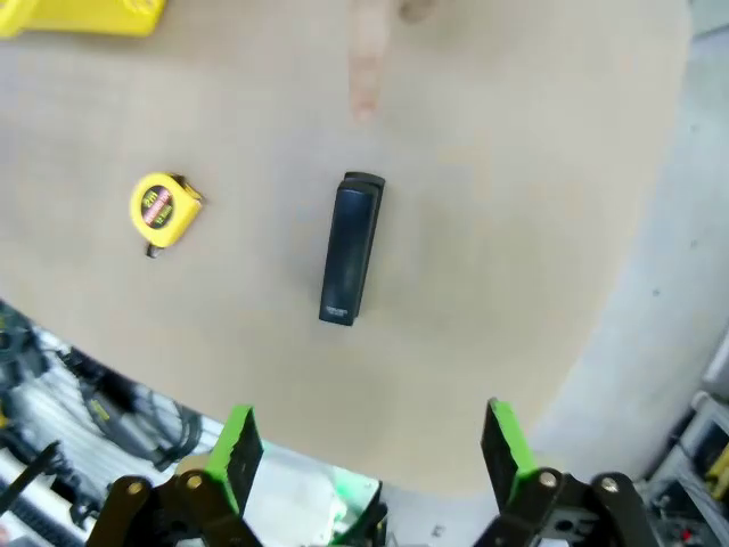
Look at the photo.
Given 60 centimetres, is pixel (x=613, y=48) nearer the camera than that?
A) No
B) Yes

B) Yes

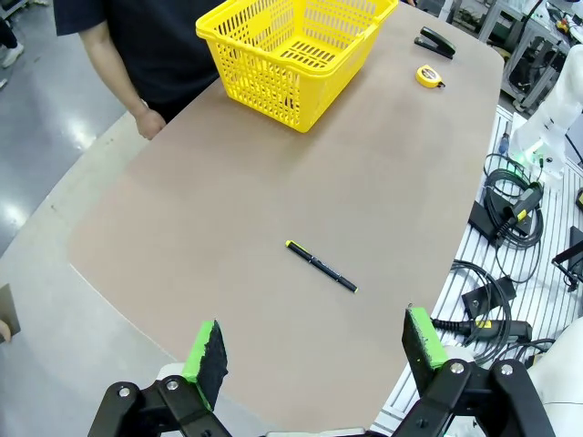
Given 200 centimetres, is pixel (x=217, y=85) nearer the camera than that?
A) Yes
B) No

A) Yes

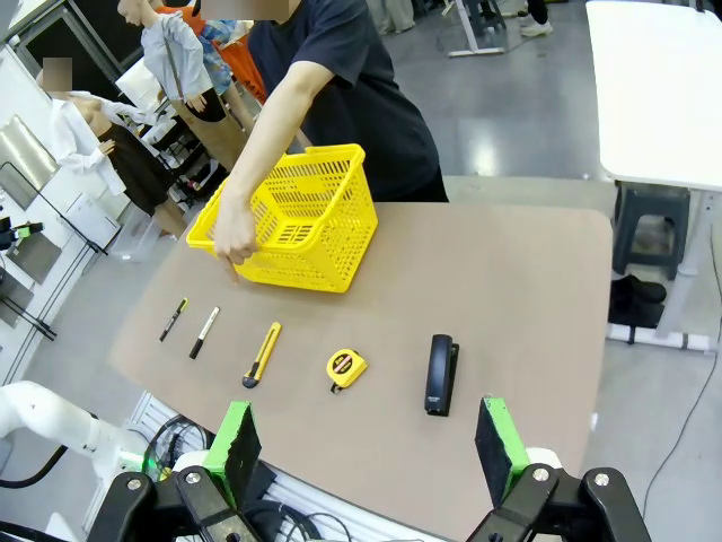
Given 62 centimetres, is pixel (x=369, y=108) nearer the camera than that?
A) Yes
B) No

B) No

